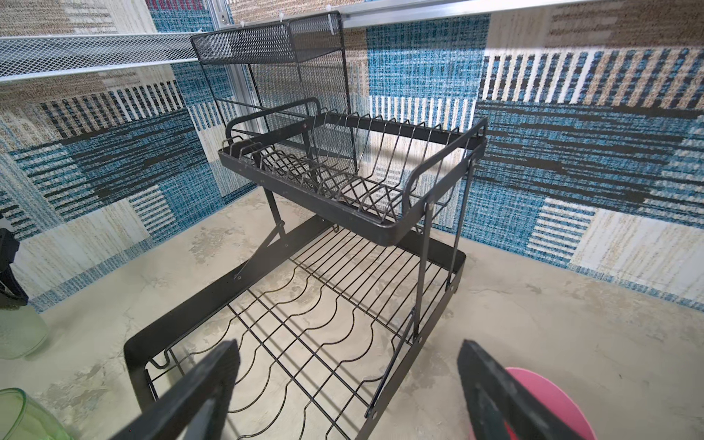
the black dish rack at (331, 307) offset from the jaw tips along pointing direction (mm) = 232
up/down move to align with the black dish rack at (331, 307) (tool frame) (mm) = down 212
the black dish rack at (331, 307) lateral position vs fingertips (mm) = left 24
